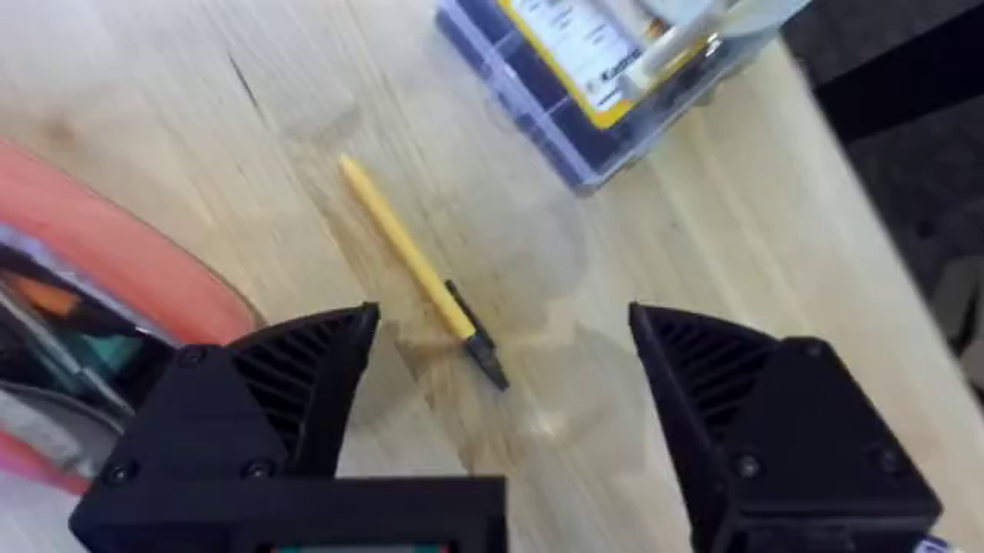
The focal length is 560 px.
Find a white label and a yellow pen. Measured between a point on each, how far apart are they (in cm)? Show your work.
White label: pixel (569, 23), depth ≈ 29.4 cm
Yellow pen: pixel (463, 323), depth ≈ 29.1 cm
Difference in the image plane ≈ 16.6 cm
Depth difference = 29.4 - 29.1 = 0.3 cm
Straight-line distance = √(difference in the image plane² + depth difference²) = √(16.6² + 0.3²) = 16.6 cm
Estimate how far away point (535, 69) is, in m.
0.290
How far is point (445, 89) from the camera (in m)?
0.312
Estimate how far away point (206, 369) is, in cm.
16.0
